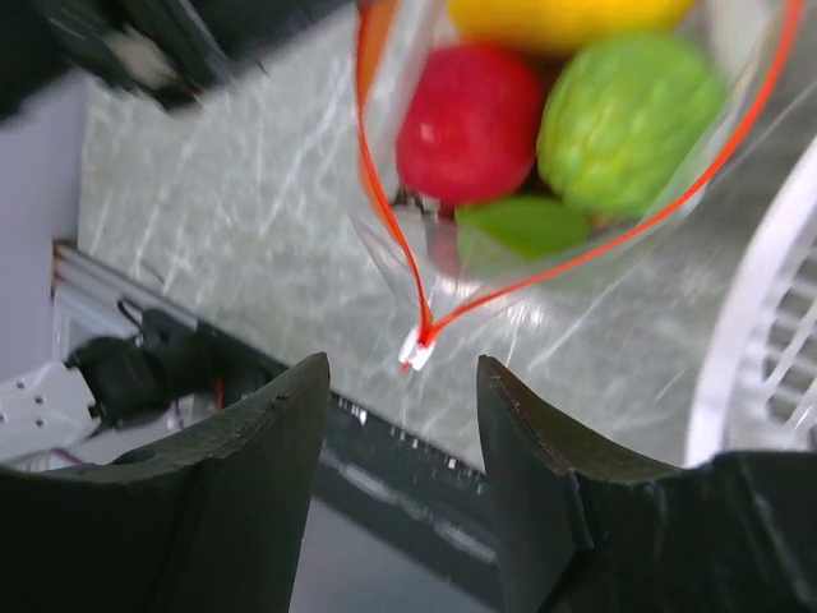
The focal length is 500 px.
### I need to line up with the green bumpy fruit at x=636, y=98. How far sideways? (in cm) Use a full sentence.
The side offset from the fingertips to the green bumpy fruit at x=636, y=98 works out to 8.6 centimetres to the right.

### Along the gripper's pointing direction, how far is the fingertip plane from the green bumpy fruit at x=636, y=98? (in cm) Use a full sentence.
The approach-axis offset between the TCP and the green bumpy fruit at x=636, y=98 is 9.7 centimetres.

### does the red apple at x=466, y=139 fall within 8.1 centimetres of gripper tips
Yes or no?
no

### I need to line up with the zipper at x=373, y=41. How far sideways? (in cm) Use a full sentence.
The arm's lateral step to align the jaws with the zipper at x=373, y=41 is 1.0 centimetres to the left.

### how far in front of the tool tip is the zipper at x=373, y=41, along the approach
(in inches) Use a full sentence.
The fingertips would come level with the zipper at x=373, y=41 after a forward move of 3.5 inches.

